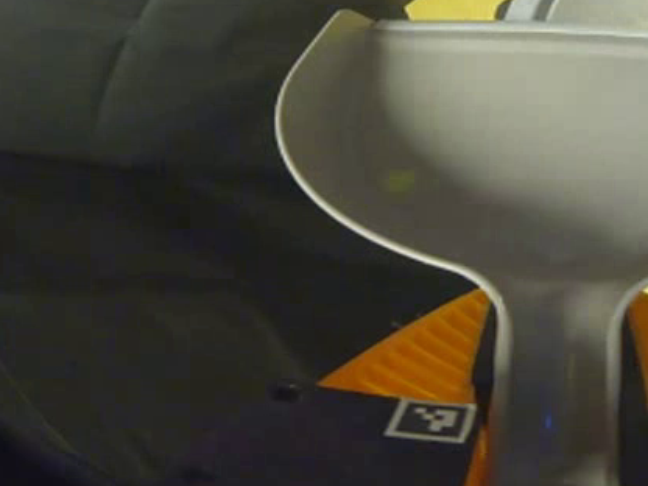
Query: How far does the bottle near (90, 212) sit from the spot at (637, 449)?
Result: This image doesn't seem to have a bottle in it.
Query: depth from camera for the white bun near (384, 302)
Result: I'd need a view that shows the white bun, and this one doesn't.
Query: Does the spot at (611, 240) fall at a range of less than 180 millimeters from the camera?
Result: Yes.
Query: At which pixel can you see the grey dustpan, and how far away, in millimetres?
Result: (566, 140), 142 millimeters
